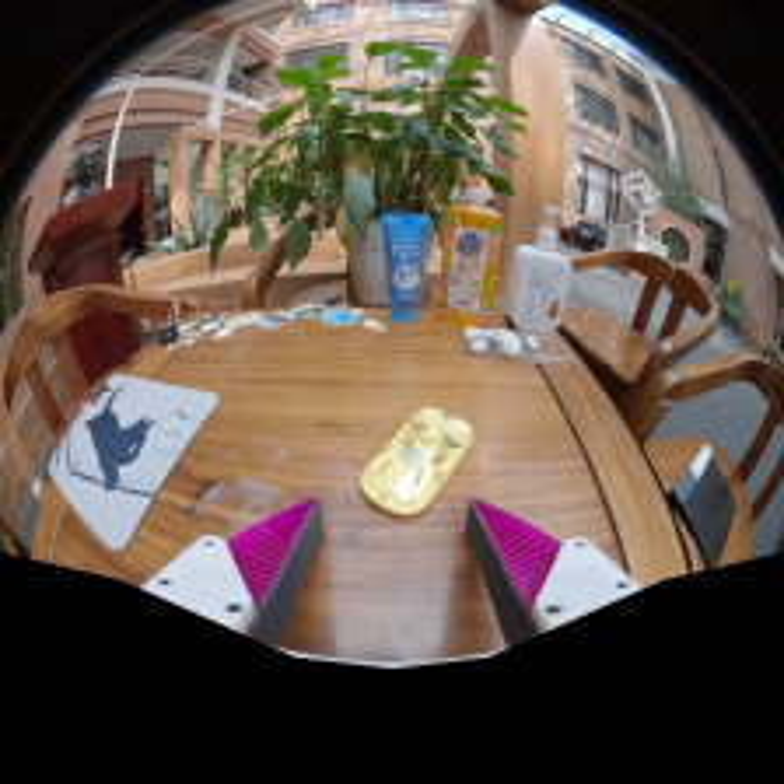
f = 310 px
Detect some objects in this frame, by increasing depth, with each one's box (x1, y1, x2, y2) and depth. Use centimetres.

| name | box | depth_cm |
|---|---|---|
| orange soap bottle | [438, 182, 504, 329] | 35.1 |
| blue squeeze tube | [382, 214, 430, 322] | 37.1 |
| white pump bottle | [508, 206, 570, 336] | 37.5 |
| clear plastic package | [466, 329, 570, 364] | 39.1 |
| wooden chair | [560, 252, 721, 424] | 73.6 |
| wooden chair | [242, 231, 287, 312] | 78.9 |

